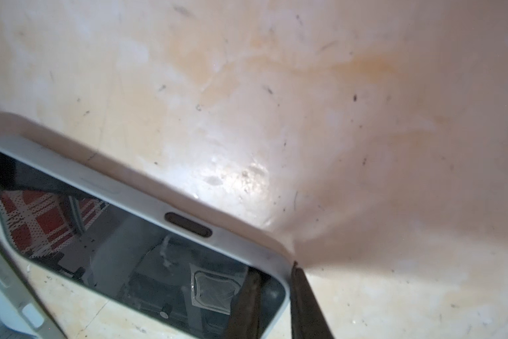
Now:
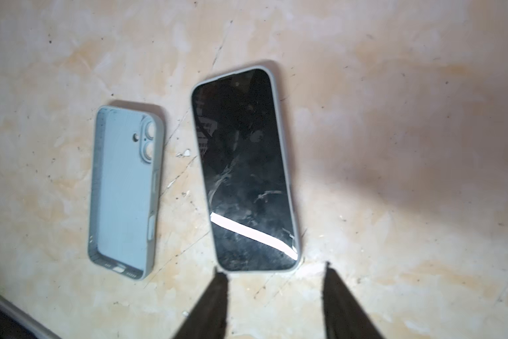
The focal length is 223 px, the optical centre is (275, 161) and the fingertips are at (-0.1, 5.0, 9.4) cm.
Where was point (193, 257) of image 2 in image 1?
[98, 332]
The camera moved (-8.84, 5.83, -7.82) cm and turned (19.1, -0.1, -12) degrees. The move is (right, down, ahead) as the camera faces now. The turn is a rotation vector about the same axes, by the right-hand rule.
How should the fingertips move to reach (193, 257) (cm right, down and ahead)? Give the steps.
In image 1: (98, 332)
Lens distortion: small
With the camera's turn undone = (98, 332) rotated by (-19.1, 0.1, 12) degrees = (-22, 429)
Disparity in x = -22 − 193 = -215 px
Pixels from centre = -22 − 275 = -297 px
Depth = (focal length × move right − pixels from centre × move ahead) ÷ disparity = (223 × (-8.84) − (-297) × (-7.82)) ÷ (-215) = (-1971.32 − 2322.54) ÷ (-215) = -4293.86 ÷ (-215) = 20.0 cm
Right of the camera ≈ -7.4 cm
Down from the camera ≈ 8.1 cm
Offset = (right, down, depth) − fingertips = (-7.4, 8.1, 20.0) − (-0.1, 5.0, 9.4) = (-7.3, 3.1, 10.6) cm
Is that point where the fingertips would close? no
